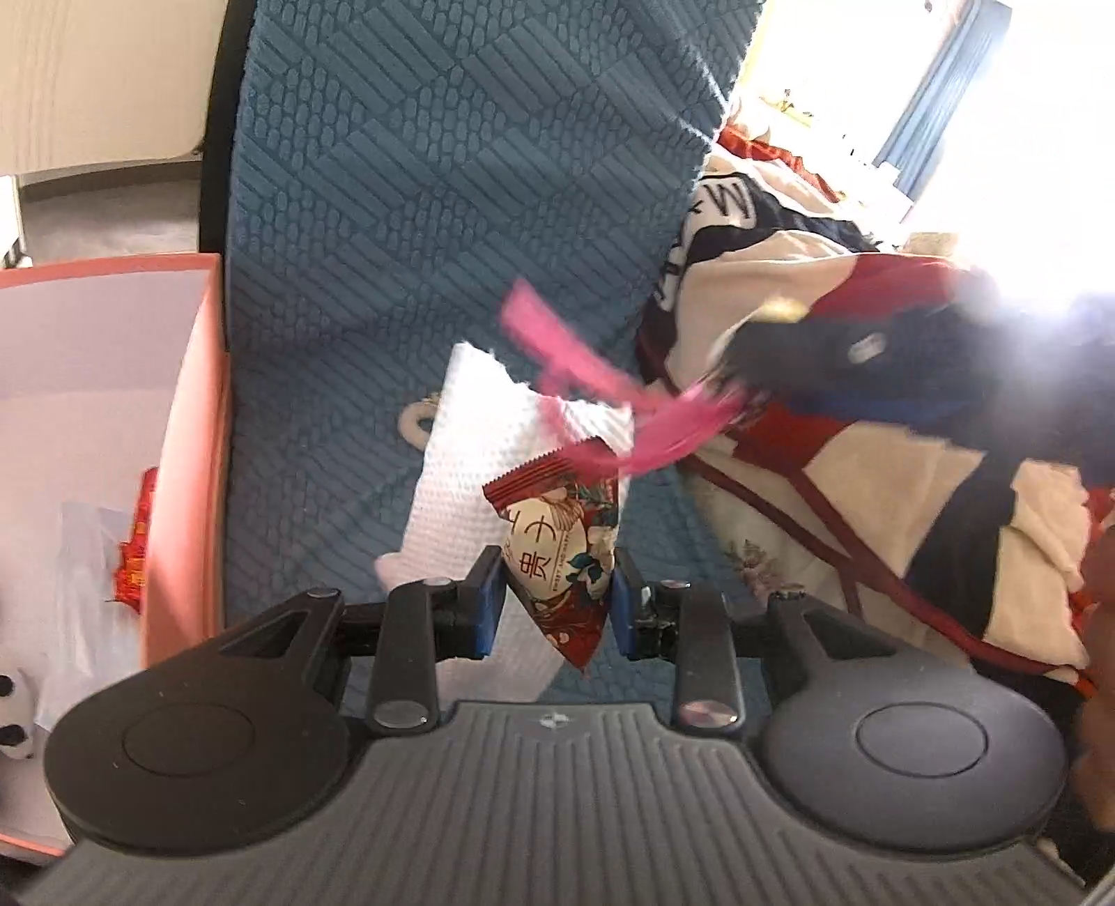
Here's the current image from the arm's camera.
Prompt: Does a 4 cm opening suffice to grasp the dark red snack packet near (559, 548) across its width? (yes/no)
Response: Yes.

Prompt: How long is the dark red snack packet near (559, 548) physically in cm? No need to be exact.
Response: 6 cm.

